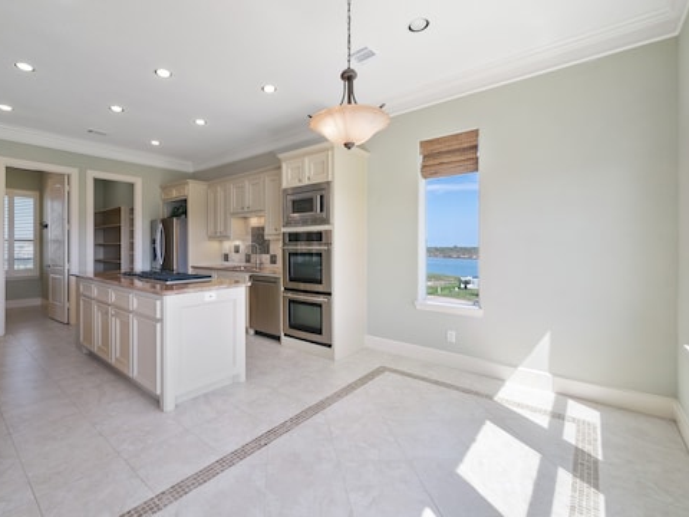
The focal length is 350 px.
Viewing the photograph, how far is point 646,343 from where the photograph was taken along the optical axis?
278 cm

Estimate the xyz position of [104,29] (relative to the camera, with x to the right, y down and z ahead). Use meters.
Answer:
(-1.75, -1.66, 2.29)

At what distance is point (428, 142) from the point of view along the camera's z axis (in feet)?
12.0

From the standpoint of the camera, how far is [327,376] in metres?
3.21

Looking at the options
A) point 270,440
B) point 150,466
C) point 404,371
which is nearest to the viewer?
point 150,466

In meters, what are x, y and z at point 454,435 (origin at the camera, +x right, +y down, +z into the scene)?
(0.67, 1.13, 2.31)

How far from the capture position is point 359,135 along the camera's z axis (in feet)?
7.50

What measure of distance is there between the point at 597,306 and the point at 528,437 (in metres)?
1.21

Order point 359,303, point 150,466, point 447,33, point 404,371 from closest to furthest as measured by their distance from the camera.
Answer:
point 150,466 → point 447,33 → point 404,371 → point 359,303

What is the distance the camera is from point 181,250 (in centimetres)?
532

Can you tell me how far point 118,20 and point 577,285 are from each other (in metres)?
3.93

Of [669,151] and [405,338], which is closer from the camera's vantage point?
[669,151]

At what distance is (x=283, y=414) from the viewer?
95.9 inches

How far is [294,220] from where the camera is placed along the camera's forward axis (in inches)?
156

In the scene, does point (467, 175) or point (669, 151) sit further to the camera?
point (467, 175)

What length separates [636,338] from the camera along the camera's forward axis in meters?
2.81

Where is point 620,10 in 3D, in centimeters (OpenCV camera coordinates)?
(177, -162, 252)

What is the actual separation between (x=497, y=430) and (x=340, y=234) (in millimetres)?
2179

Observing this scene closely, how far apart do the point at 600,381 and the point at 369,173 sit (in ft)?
9.14

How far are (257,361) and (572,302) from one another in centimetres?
285

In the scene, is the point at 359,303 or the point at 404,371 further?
the point at 359,303

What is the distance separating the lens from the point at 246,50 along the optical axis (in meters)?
2.68

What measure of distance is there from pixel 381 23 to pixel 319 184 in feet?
5.34
